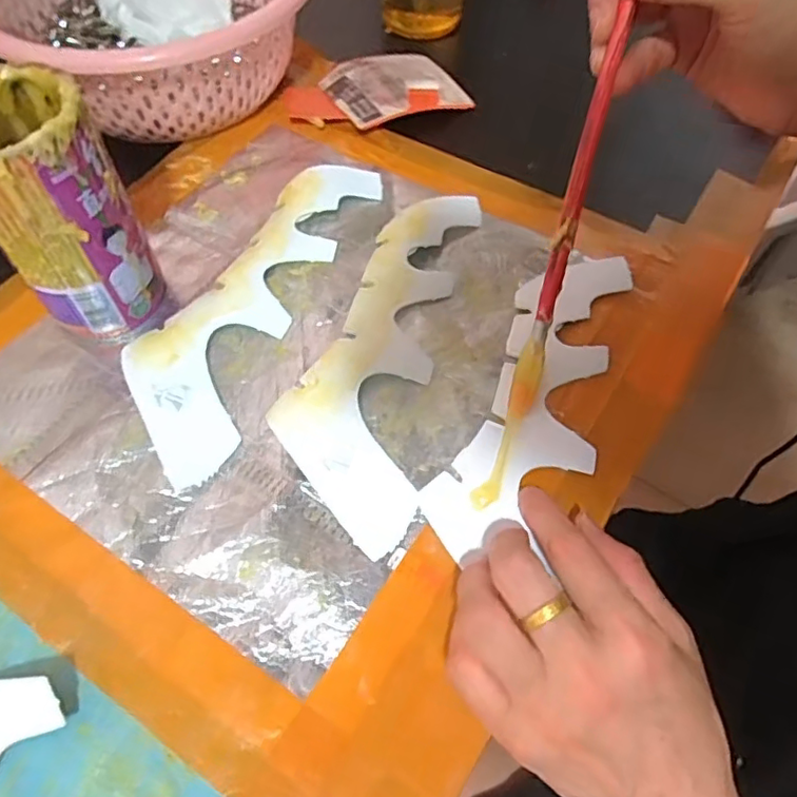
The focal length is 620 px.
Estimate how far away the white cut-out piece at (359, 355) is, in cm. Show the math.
Edges: (450, 195), (370, 561)
Physical size ≈ 20.3 cm
Apparent size = sqrt((450 - 370)^2 + (561 - 195)^2) = 375 px
Distance from the camera = focal length * physical size / apparent size = 620 * 20.3 / 375 = 33.6 cm
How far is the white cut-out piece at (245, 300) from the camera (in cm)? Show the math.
Edges: (360, 167), (174, 490)
Physical size ≈ 21.3 cm
Apparent size = sqrt((360 - 174)^2 + (490 - 167)^2) = 373 px
Distance from the camera = focal length * physical size / apparent size = 620 * 21.3 / 373 = 35.4 cm
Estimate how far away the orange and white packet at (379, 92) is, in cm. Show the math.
Edges: (287, 111), (453, 79)
Physical size ≈ 12.6 cm
Apparent size = sqrt((453 - 287)^2 + (111 - 79)^2) = 169 px
Distance from the camera = focal length * physical size / apparent size = 620 * 12.6 / 169 = 46.2 cm
